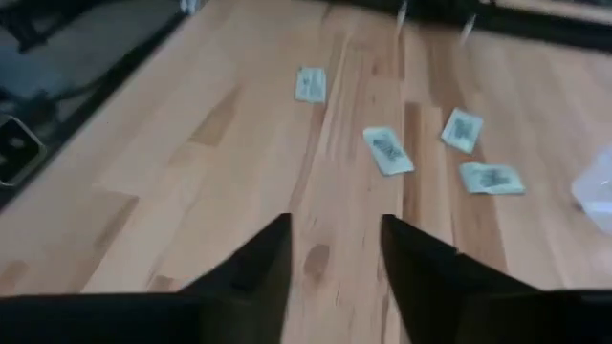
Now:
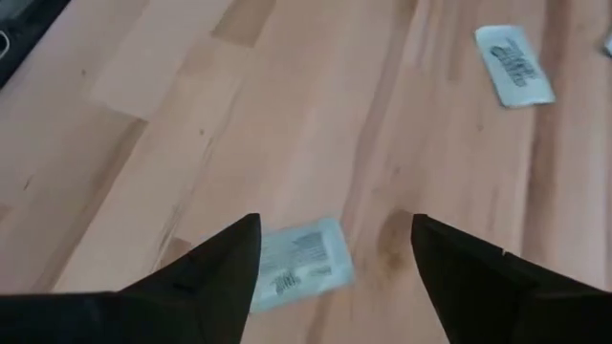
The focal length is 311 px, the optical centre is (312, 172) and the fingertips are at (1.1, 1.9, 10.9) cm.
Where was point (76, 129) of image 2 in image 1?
[87, 206]
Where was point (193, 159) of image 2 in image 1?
[173, 222]
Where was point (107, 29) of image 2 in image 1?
[114, 139]
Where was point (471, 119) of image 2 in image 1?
[363, 185]
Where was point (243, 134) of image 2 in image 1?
[209, 204]
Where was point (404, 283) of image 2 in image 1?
[324, 292]
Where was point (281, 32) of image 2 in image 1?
[236, 137]
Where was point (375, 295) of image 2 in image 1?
[304, 302]
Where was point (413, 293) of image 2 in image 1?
[332, 300]
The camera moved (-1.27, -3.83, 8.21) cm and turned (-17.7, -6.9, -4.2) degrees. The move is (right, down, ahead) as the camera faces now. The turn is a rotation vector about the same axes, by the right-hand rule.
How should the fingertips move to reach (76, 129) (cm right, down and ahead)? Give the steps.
In image 1: (87, 206)
Lens distortion: small
Corrected for the turn = (87, 206) rotated by (17.7, 6.9, 4.2) degrees = (137, 95)
Parallax in x = 137 - 76 = 61 px
Pixels from centre = 137 - 312 = -175 px
Depth = (focal length × move right - pixels from centre × move ahead) / parallax = (311 × (-1.27) - (-175) × 8.21) / 61 = (-394.97 - (-1436.75)) / 61 = 1041.78 / 61 = 17.1 cm
Right of the camera ≈ -13.2 cm
Down from the camera ≈ -2.4 cm
From the fingertips = (right, down, depth) - fingertips = (-13.2, -2.4, 17.1) - (1.1, 1.9, 10.9) = (-14.3, -4.3, 6.2) cm
Would closing now pinch that exact spot? no
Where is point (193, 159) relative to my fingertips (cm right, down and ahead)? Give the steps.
In image 1: (173, 222)
Lens distortion: small
Corrected for the turn = (173, 222) rotated by (17.7, 6.9, 4.2) degrees = (216, 116)
Parallax in y = 116 - 159 = -43 px
Pixels from centre = 116 - 172 = -56 px
Depth = (focal length × move down - pixels from centre × move ahead) / parallax = (311 × (-3.83) - (-56) × 8.21) / (-43) = (-1191.13 - (-459.76)) / (-43) = -731.37 / (-43) = 17.0 cm
Right of the camera = (x - centre x) × depth / focal length = (193 - 312) × 17.0 / 311 = -6.5 cm
Down from the camera = (y - centre y) × depth / focal length = (159 - 172) × 17.0 / 311 = -0.7 cm
From the fingertips = (right, down, depth) - fingertips = (-6.5, -0.7, 17.0) - (1.1, 1.9, 10.9) = (-7.6, -2.6, 6.1) cm
Would closing now pinch that exact spot? no
